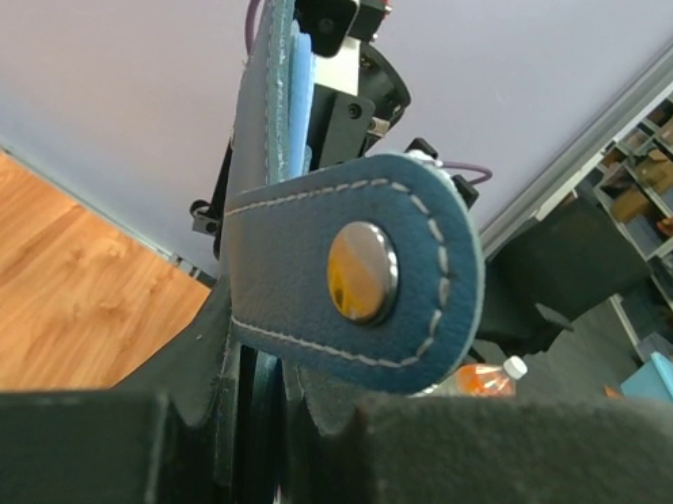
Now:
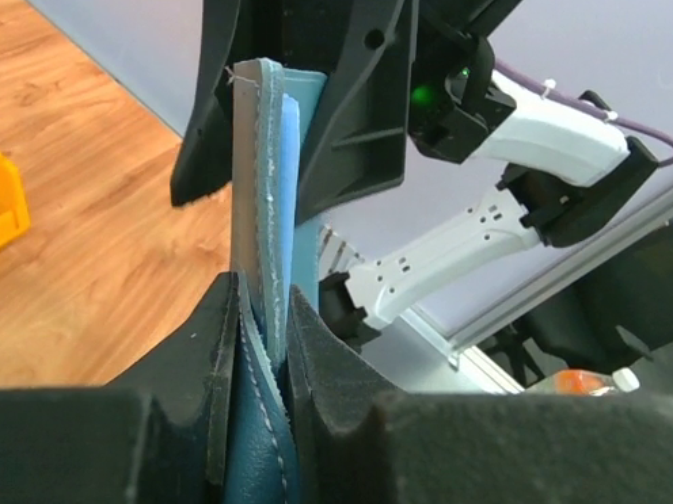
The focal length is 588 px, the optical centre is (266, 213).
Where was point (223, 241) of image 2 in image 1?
[127, 296]
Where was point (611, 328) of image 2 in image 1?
[532, 307]
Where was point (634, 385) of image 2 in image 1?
[522, 372]
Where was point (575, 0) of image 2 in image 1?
[414, 35]
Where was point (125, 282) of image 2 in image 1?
[27, 355]
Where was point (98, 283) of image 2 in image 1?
out of view
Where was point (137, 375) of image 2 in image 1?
on the gripper
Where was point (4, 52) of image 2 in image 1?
out of view
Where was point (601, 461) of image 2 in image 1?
on the gripper
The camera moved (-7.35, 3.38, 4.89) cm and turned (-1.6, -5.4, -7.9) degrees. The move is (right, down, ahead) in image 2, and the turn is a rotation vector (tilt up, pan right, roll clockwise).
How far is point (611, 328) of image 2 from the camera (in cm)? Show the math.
In image 1: (532, 307)
Lens distortion: small
With the camera's turn undone = (532, 307) rotated by (1.6, 5.4, 7.9) degrees = (585, 335)
Shift in x = 585 - 611 = -26 px
Pixels from centre = 585 - 266 = 319 px
Depth = (focal length × move right - pixels from centre × move ahead) / shift = (588 × (-7.35) - 319 × 4.89) / (-26) = (-4321.8 - 1559.91) / (-26) = -5881.71 / (-26) = 226.2 cm
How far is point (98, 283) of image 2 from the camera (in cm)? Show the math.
In image 1: out of view, so can't triangulate
Depth ≈ 63.8 cm
